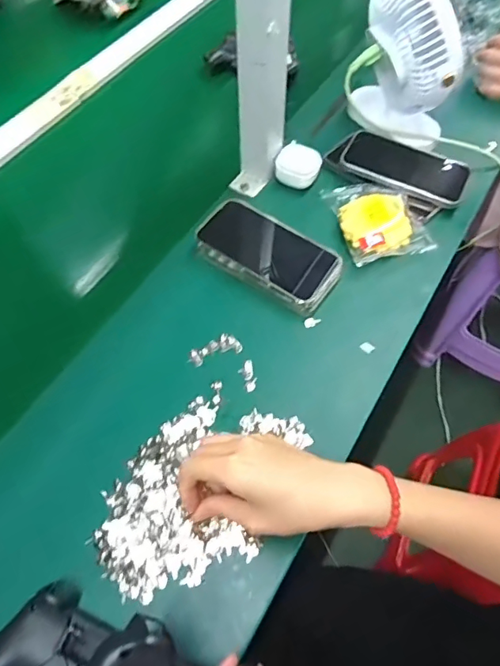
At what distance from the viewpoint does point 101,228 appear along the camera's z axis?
0.861 metres

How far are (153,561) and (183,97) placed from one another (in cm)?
76.5

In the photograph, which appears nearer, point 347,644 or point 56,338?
point 347,644

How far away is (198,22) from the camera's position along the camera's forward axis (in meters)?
0.817

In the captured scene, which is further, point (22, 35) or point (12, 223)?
point (22, 35)

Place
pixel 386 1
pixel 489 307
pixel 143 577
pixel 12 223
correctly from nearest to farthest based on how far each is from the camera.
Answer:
1. pixel 143 577
2. pixel 386 1
3. pixel 12 223
4. pixel 489 307

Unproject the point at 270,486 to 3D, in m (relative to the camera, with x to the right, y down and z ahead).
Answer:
(0.016, 0.114, 0.363)

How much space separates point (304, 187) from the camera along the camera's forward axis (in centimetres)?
64.4

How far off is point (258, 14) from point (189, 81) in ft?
1.421

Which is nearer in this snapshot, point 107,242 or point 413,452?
point 107,242

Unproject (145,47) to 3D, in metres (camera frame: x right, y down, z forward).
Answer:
(-0.176, -0.478, 0.821)

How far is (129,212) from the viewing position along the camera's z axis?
2.947 feet

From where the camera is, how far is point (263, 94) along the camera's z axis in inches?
21.64

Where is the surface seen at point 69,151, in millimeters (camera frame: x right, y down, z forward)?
(-292, -293, 791)

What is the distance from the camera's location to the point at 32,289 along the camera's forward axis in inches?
29.16

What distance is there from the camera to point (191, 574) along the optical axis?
409 millimetres

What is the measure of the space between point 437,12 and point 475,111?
31.8cm

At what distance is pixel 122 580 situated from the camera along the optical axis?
407 millimetres

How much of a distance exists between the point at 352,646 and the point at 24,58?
1.270 metres

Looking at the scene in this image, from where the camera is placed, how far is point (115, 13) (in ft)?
2.871

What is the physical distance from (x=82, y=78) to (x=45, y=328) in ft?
1.380

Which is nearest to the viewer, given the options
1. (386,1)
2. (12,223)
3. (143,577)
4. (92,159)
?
(143,577)

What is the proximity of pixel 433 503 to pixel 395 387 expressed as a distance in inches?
37.38
